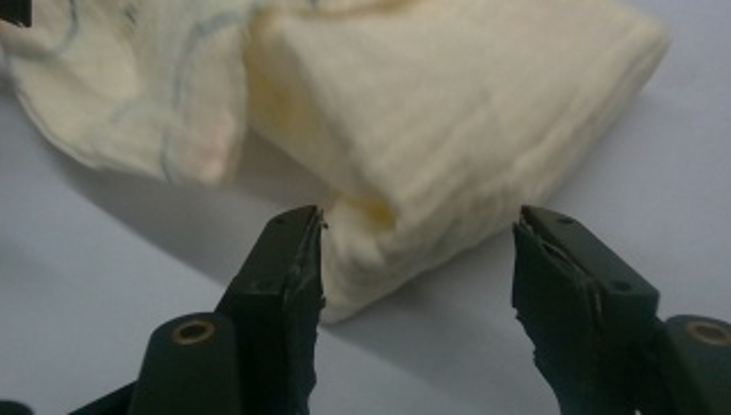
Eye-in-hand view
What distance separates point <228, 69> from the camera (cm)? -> approximately 14.2 centimetres
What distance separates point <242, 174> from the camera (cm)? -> approximately 17.4 centimetres
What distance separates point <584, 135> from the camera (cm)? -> approximately 13.7 centimetres
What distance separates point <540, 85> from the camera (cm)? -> approximately 13.7 centimetres
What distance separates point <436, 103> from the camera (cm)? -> approximately 12.3 centimetres
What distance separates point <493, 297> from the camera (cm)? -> approximately 14.2 centimetres
